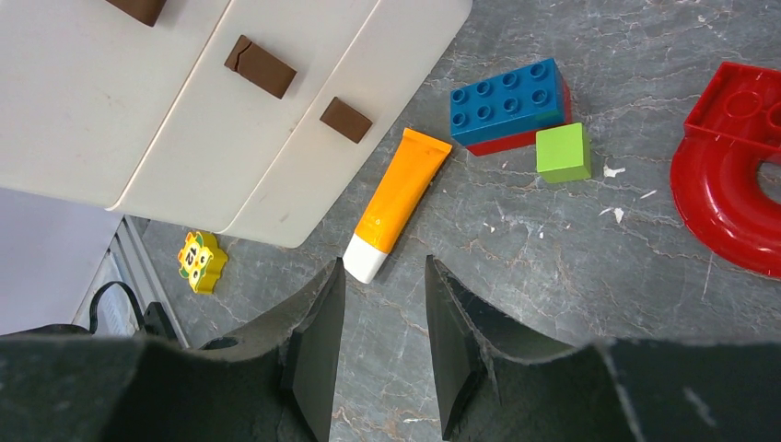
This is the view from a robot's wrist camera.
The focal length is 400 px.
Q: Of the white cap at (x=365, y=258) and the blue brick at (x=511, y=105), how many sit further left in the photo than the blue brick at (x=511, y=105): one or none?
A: One
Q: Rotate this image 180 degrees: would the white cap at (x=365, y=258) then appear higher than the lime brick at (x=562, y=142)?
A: Yes
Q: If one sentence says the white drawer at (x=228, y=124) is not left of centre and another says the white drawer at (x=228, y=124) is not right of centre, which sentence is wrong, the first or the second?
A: The first
